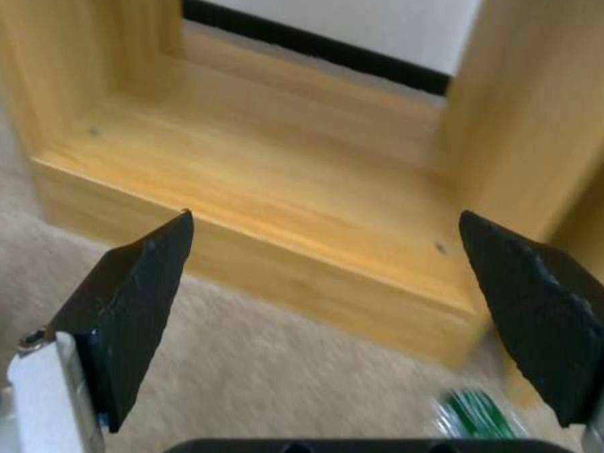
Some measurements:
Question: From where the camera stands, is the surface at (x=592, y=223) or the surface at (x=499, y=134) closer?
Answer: surface at (x=592, y=223)

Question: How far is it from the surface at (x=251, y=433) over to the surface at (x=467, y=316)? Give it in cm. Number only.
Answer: 26

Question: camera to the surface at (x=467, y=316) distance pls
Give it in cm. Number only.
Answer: 37

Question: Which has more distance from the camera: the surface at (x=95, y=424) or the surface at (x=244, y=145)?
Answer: surface at (x=244, y=145)

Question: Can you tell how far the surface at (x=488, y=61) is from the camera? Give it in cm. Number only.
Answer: 45

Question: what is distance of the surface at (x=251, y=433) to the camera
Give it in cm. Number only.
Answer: 35

